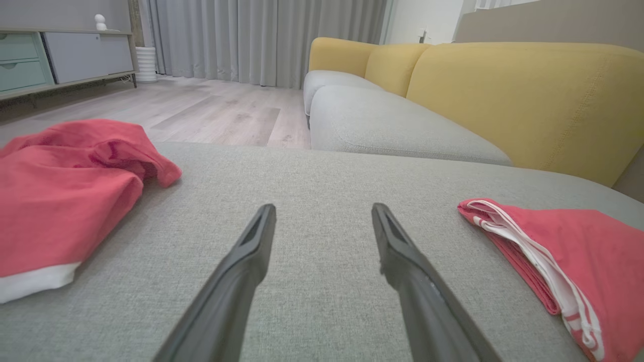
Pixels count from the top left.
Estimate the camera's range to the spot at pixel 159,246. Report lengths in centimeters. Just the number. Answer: 20.9
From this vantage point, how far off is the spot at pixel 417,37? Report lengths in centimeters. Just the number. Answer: 224.4
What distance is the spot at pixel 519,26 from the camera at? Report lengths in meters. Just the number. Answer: 1.146
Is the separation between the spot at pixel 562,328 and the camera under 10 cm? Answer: no
